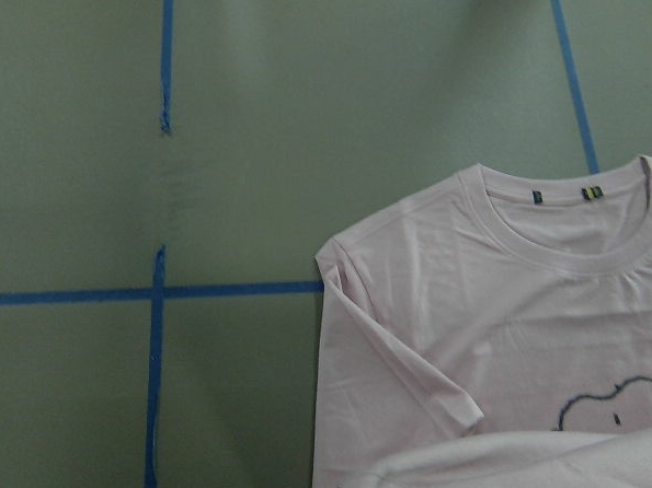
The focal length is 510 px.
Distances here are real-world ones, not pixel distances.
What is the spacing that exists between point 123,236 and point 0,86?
0.198m

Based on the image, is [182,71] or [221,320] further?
[182,71]

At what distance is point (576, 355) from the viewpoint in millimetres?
425

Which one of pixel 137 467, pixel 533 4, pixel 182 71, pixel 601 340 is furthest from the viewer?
pixel 533 4

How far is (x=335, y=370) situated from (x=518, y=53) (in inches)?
14.16

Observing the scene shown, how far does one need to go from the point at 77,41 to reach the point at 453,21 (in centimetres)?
37.3

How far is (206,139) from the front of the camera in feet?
1.553

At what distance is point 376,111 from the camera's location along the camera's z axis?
19.13 inches

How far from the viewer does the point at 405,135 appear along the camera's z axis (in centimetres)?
48.0

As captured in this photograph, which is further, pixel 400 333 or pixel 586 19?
pixel 586 19

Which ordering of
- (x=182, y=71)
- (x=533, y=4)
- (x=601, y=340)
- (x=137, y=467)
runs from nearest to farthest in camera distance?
(x=137, y=467), (x=601, y=340), (x=182, y=71), (x=533, y=4)

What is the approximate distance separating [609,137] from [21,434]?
22.68 inches

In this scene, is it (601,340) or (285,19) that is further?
(285,19)

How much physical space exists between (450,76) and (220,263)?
28.5cm

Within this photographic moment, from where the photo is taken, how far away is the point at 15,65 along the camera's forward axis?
490mm

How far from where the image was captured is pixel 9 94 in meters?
0.481

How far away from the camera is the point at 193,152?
0.469 meters

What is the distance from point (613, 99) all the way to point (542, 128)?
8.1 cm

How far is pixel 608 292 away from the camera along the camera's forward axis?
44.2cm

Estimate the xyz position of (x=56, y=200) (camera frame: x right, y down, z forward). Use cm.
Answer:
(-23.9, -3.8, 45.2)

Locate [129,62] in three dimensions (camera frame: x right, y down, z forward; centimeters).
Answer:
(-18.9, -17.5, 49.4)

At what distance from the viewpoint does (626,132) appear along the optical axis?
0.488 m

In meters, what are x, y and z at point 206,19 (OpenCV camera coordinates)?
(-0.119, -0.224, 0.510)
